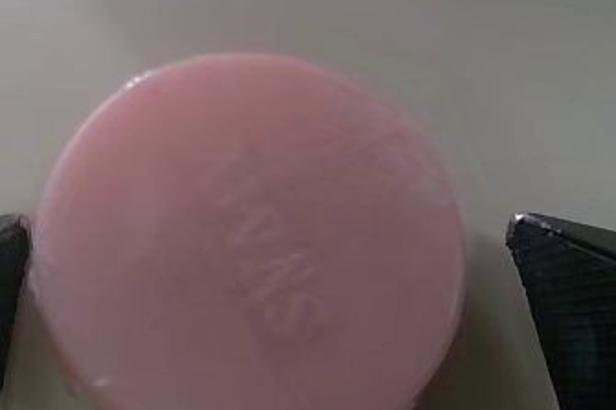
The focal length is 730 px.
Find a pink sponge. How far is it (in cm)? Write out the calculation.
Location: (249, 274)
Edges: (63, 156), (433, 372)
Span in the image = √((433 − 63)² + (372 − 156)²) = 428 px
True span ≈ 5.2 cm
Distance from the camera = focal length × true span / span in the image = 730 × 5.2 / 428 = 8.9 cm
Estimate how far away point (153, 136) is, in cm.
9.3
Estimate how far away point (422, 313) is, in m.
0.085
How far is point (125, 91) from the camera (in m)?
0.097
